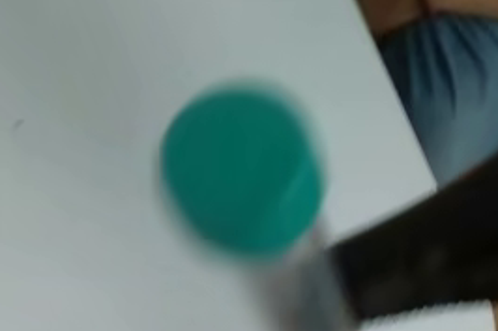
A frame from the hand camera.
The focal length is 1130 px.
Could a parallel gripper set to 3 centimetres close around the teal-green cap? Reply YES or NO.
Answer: YES
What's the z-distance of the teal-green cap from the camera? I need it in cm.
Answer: 13.6
